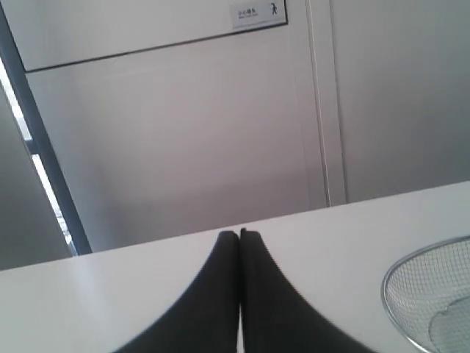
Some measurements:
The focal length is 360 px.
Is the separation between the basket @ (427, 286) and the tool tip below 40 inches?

yep

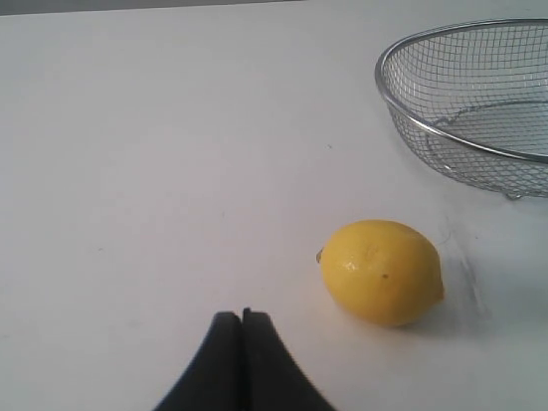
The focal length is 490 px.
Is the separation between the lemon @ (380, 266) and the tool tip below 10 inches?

yep

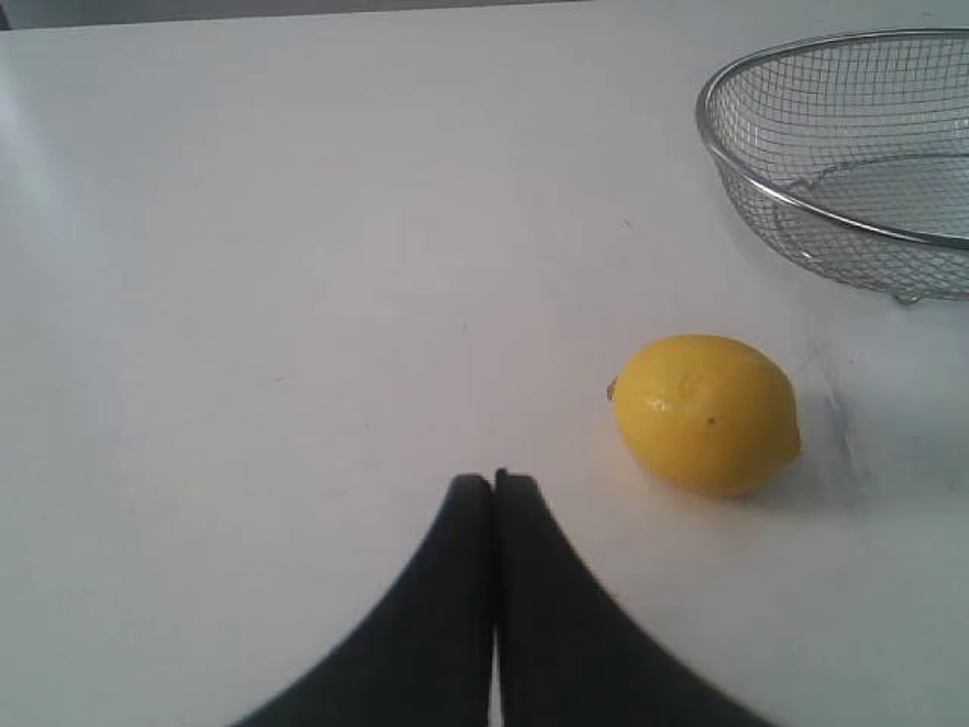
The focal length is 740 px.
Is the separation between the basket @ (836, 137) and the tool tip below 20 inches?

yep

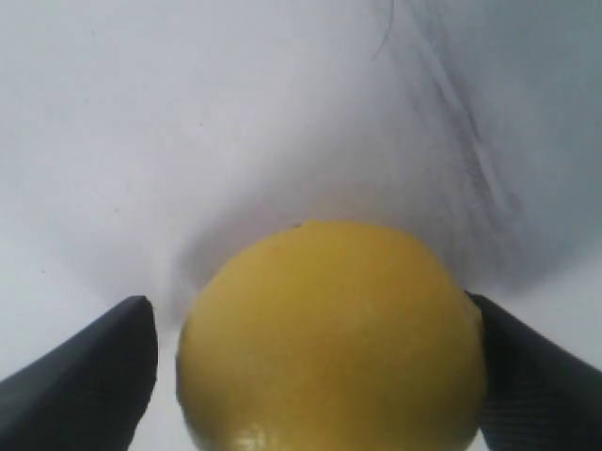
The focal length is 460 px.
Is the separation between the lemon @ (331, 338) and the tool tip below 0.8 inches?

nope

